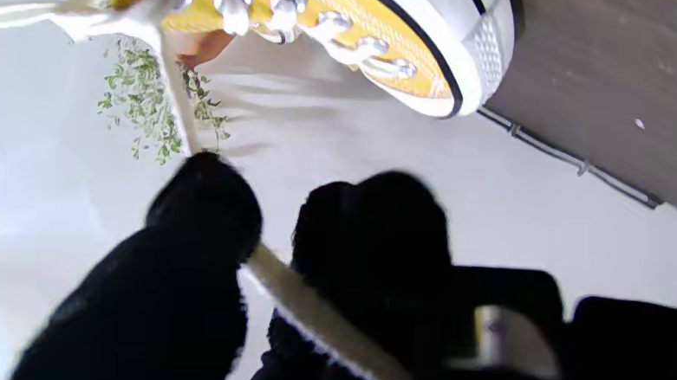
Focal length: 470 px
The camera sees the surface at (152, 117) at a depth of 532 millimeters.
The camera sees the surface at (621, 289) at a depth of 382 millimeters.
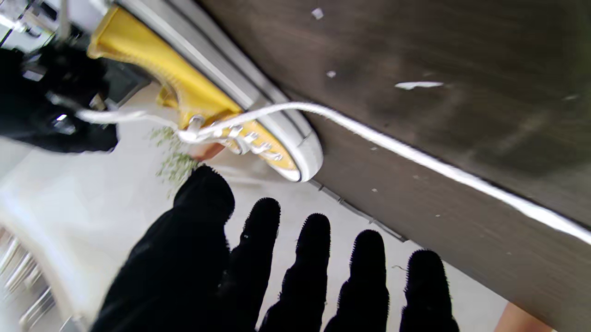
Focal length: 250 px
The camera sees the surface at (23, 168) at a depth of 675 millimeters.
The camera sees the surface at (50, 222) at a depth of 600 millimeters.
